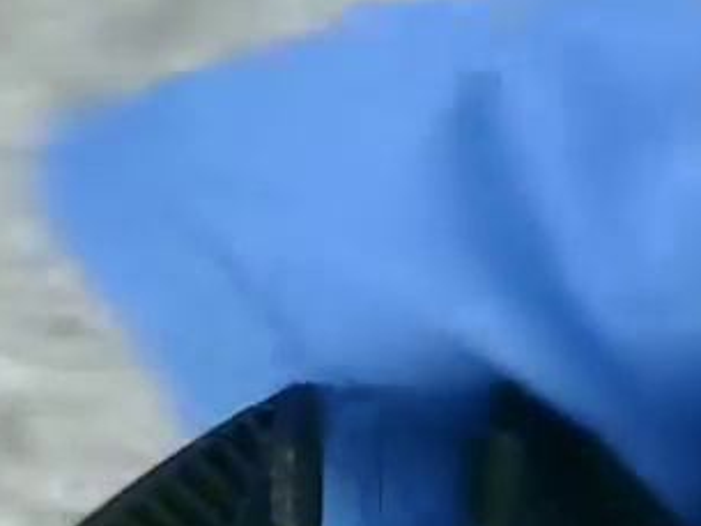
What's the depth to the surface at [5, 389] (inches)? 6.1 inches
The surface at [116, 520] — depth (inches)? 4.1 inches
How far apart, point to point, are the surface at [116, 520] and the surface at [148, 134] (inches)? 2.0 inches
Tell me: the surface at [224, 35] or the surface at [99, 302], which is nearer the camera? The surface at [224, 35]
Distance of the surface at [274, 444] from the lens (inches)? 4.8 inches
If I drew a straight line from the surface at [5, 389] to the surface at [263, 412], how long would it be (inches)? 1.9 inches
